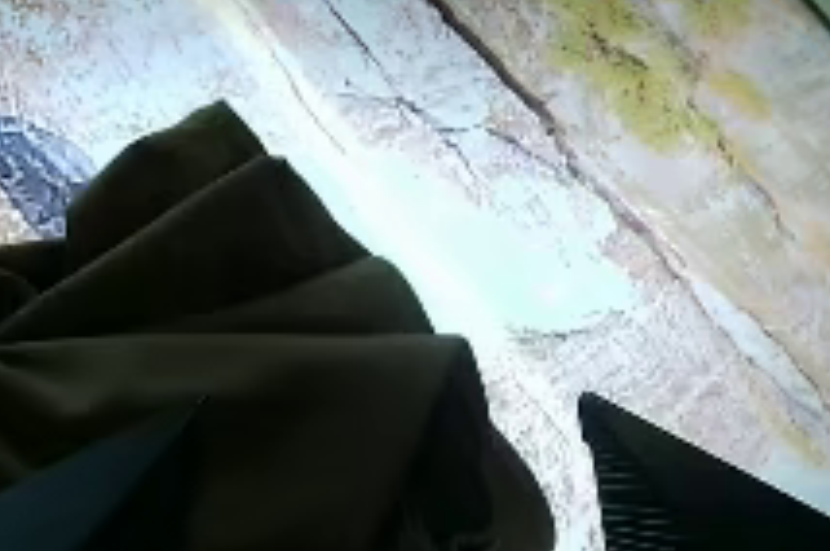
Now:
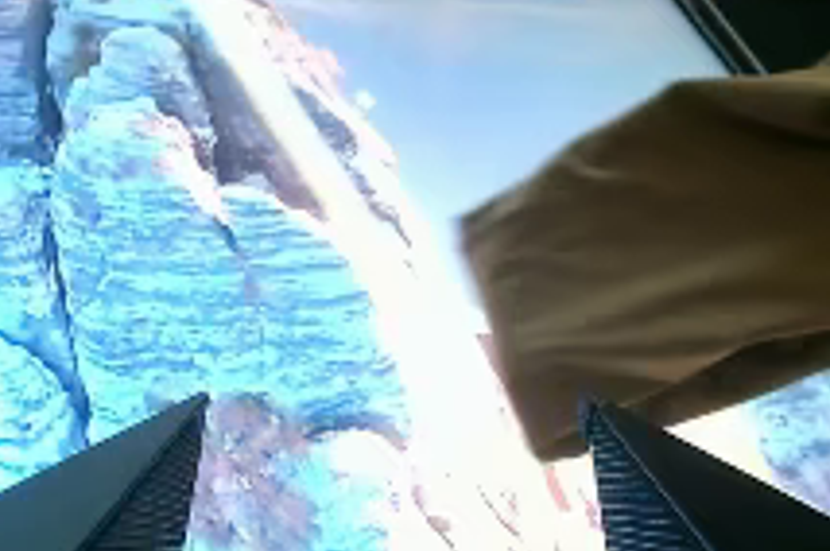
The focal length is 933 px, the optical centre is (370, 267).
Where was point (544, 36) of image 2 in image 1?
out of view
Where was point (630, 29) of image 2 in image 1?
out of view
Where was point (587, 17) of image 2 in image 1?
out of view
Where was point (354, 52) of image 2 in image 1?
out of view
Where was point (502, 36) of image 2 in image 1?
out of view
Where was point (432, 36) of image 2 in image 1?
out of view
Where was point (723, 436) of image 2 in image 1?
[618, 293]
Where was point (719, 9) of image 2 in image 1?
out of view
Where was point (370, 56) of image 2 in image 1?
out of view
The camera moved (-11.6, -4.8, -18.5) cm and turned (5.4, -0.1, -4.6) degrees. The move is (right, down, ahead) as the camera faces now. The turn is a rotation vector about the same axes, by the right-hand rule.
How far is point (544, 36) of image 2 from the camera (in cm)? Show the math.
Match in image 1: out of view, so can't triangulate
Depth by eye ≈ 73.5 cm
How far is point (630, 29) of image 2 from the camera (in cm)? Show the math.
Match in image 1: out of view, so can't triangulate
Depth by eye ≈ 80.2 cm
